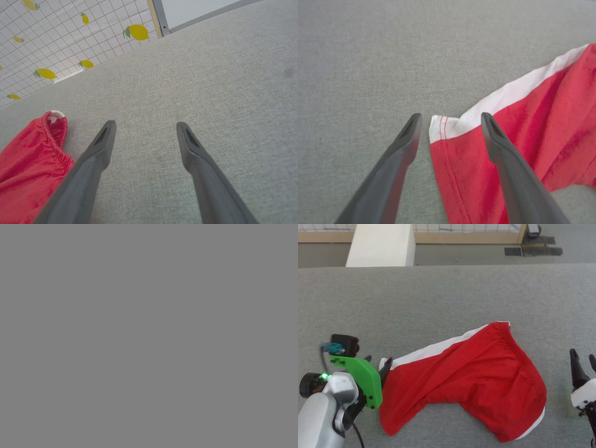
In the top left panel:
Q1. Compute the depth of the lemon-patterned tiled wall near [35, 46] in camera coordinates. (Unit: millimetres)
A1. 738

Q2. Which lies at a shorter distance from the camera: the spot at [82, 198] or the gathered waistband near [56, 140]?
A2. spot at [82, 198]

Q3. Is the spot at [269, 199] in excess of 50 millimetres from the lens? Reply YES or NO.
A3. YES

